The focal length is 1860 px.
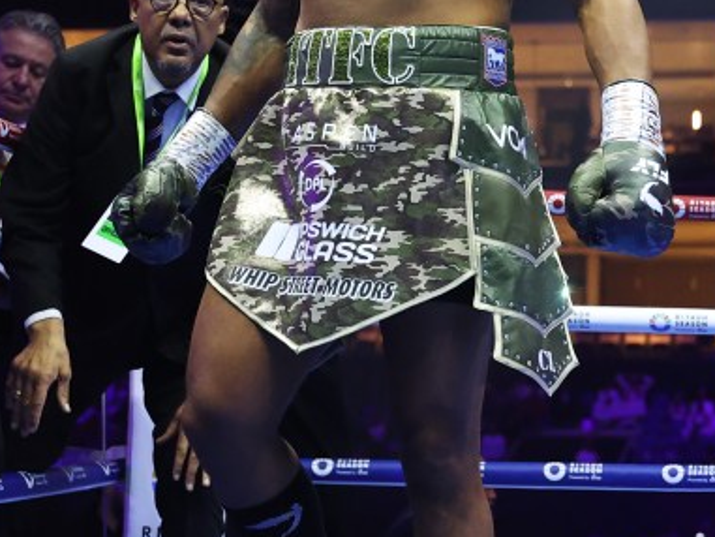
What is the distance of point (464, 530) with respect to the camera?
211 cm

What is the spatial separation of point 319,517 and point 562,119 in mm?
14679

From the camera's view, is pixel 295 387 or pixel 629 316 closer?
pixel 295 387

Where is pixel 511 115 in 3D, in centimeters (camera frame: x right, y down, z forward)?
(17, -17, 213)

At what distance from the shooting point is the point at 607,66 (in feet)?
6.56

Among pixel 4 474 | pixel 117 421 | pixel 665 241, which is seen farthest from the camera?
pixel 117 421

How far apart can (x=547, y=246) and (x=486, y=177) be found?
12 centimetres

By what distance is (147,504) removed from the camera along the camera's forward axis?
3.19 meters

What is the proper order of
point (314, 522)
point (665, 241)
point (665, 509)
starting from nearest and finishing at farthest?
1. point (665, 241)
2. point (314, 522)
3. point (665, 509)

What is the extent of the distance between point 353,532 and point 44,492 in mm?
9580

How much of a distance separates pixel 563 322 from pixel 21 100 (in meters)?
2.05

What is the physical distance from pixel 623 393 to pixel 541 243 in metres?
12.1

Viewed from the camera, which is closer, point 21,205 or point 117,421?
point 21,205

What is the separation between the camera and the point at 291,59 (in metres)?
2.15

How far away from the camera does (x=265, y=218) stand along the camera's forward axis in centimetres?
208

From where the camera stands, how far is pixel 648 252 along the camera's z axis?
1.90m

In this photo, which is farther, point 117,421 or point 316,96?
point 117,421

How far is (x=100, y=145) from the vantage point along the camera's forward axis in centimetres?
305

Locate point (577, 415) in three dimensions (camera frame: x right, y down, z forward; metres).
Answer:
(1.60, 1.08, 13.80)

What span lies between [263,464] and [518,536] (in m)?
10.6

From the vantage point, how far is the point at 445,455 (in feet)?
6.83

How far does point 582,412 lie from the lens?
13.9m

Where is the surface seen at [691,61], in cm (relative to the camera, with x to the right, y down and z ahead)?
(293, -183, 1660)
